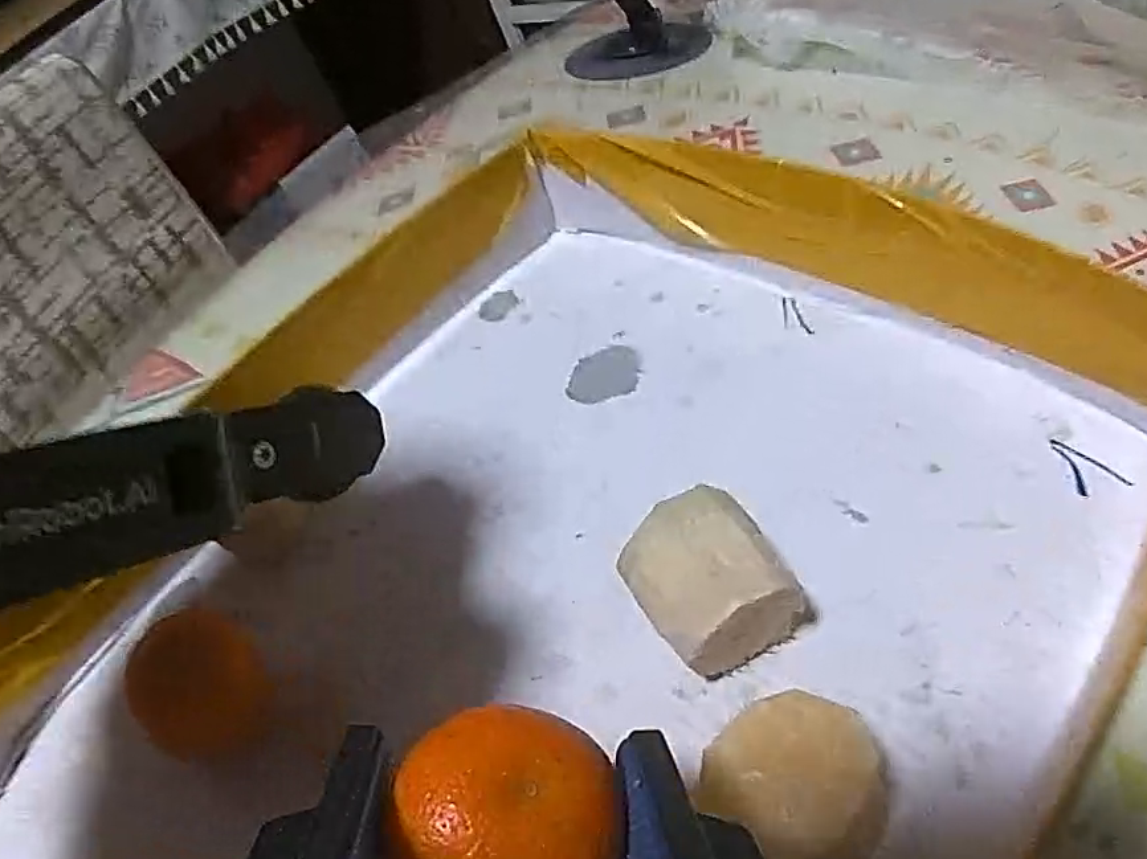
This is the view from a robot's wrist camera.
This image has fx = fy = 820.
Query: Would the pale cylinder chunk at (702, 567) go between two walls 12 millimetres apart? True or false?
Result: False.
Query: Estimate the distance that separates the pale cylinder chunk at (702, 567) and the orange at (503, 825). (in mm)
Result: 72 millimetres.
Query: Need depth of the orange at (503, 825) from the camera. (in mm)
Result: 102 millimetres.
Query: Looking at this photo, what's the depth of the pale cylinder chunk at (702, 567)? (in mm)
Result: 154 millimetres.
